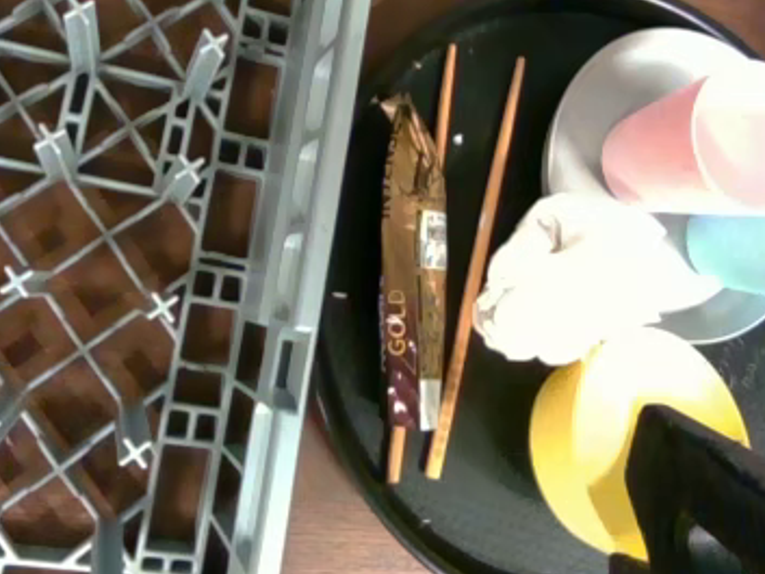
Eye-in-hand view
How wide is the white tissue, for grasping purposes?
=> About 8 cm.
How far apart, point to point, are the white tissue at pixel (581, 271) and the pink cup at pixel (711, 152)?
=> About 8 cm.
